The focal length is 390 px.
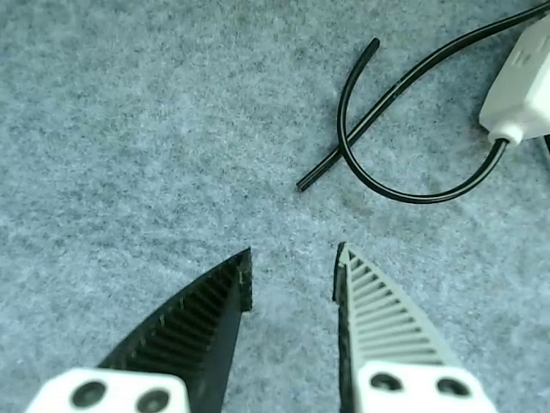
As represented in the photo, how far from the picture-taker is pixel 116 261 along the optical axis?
0.465ft

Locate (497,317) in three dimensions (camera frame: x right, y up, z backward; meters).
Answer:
(0.090, -0.045, -0.158)

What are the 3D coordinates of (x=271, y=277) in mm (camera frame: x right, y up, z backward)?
(-1, -27, -148)

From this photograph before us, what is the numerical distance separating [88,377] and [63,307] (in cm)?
7.6

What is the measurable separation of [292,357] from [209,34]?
128 millimetres

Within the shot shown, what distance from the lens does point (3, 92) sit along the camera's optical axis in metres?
0.141

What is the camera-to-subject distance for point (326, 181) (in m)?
0.154

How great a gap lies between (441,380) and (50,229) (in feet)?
0.434

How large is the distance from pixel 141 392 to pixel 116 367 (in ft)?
0.038

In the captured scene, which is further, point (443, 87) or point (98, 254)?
point (443, 87)

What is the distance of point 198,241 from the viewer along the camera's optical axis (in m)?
0.146

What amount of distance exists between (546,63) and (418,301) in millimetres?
97

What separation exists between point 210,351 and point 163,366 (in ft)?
0.038

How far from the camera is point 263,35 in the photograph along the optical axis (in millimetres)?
155

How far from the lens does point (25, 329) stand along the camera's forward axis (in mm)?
136

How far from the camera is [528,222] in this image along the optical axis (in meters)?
0.163

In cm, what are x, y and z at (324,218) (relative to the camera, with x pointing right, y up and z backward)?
(1.9, -0.4, -15.2)

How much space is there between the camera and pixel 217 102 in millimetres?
151

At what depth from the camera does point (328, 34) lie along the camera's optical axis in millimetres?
159
